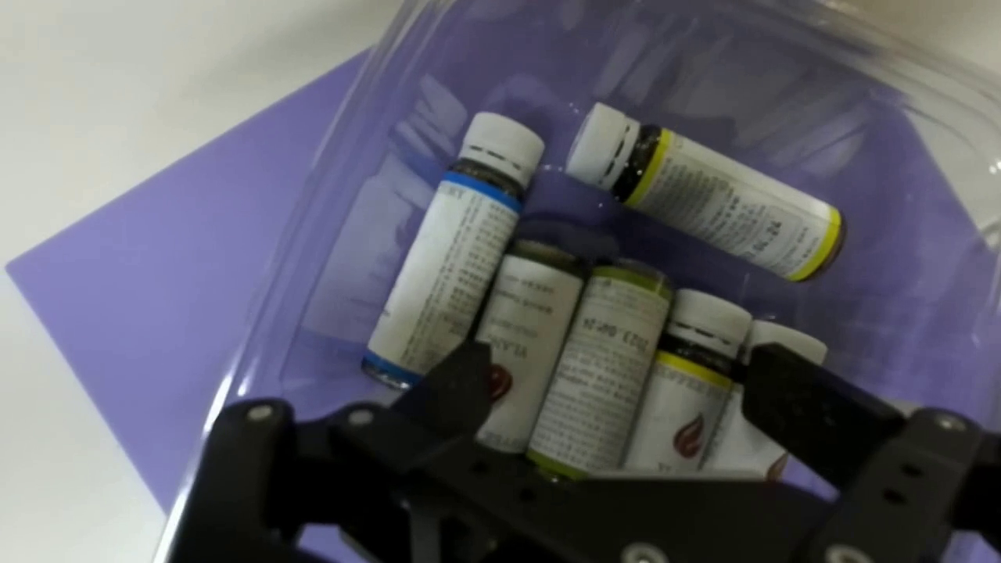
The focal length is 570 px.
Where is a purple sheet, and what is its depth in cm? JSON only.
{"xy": [171, 266], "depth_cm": 17.0}
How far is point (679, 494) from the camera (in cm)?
8.7
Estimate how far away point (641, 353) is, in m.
0.152
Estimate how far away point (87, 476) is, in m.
0.168
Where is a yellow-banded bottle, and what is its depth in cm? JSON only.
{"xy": [708, 191], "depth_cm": 15.8}
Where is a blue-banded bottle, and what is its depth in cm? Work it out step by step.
Pixel: (445, 270)
Endpoints: (395, 387), (514, 122)
Size in the image = sqrt((514 - 395)^2 + (387 - 122)^2) = 290 px
Actual size: about 7.8 cm
Depth = focal length * actual size / size in the image = 570 * 7.8 / 290 = 15.3 cm
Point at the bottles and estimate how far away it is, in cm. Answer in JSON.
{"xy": [599, 367], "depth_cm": 15.0}
